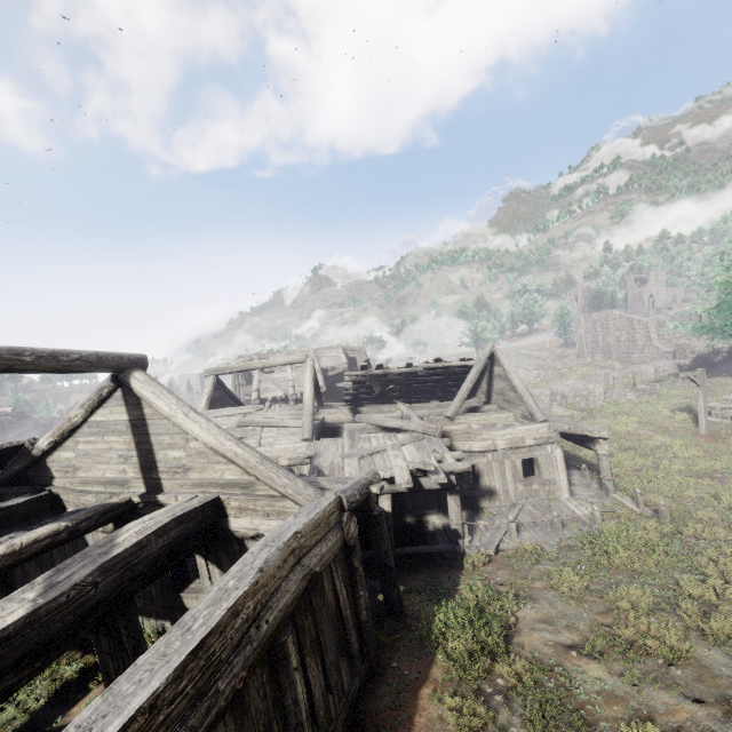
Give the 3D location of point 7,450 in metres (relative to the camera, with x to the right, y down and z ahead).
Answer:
(-7.73, 1.81, 7.89)

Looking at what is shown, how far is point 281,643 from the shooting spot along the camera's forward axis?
4.21 metres

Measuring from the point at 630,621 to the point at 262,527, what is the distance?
744 centimetres

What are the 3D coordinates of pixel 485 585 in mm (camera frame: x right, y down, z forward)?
(3245, 5947, 9938)

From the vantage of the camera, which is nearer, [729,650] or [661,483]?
[729,650]

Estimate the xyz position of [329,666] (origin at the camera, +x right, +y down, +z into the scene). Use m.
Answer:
(-0.52, 4.35, 5.30)

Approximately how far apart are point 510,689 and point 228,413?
41.5 ft

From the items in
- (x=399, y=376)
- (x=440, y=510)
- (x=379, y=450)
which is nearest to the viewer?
(x=379, y=450)

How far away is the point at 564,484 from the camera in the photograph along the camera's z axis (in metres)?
14.3

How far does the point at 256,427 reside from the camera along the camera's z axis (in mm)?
14641

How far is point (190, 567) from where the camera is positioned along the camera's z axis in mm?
13477

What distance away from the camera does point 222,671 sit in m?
3.39

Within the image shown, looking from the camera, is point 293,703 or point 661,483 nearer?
point 293,703

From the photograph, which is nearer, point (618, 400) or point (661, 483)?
point (661, 483)

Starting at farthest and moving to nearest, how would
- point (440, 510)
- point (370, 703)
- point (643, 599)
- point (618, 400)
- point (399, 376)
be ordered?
point (618, 400) > point (399, 376) > point (440, 510) > point (643, 599) > point (370, 703)

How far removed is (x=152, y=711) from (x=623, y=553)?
11686mm

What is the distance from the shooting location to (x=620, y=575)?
30.5 feet

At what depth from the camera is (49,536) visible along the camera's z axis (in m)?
5.96

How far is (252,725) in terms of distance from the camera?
3703 millimetres

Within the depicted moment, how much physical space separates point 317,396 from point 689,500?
16.7m

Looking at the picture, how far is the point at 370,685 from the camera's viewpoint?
6.42 meters

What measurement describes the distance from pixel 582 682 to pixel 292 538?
5726 millimetres

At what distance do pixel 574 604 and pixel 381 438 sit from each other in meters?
7.35
